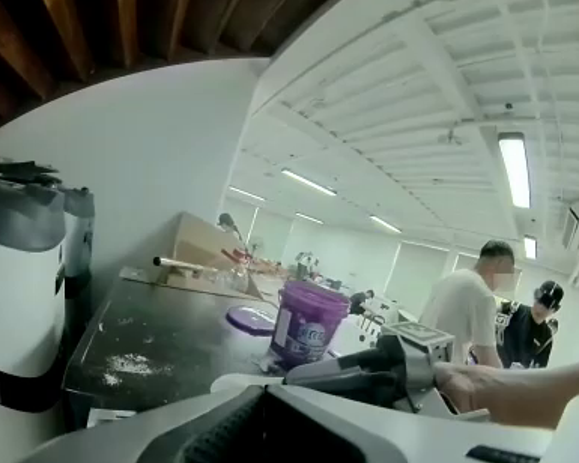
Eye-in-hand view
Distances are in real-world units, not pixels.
measured distance the spot at pixel (281, 137) to the spot at pixel (90, 188): 263 centimetres
the spot at pixel (321, 205) camera depth: 580 centimetres
the spot at pixel (90, 188) depth: 116 centimetres
larger camera distance the spot at pixel (110, 227) or the spot at pixel (81, 411): the spot at pixel (110, 227)
3D distance between the spot at pixel (321, 205) and the spot at pixel (81, 411): 580 centimetres
the spot at pixel (164, 338) ↔ the spot at pixel (303, 274) distance: 568 centimetres
which farther the spot at pixel (164, 338) vs the spot at pixel (281, 137): the spot at pixel (281, 137)
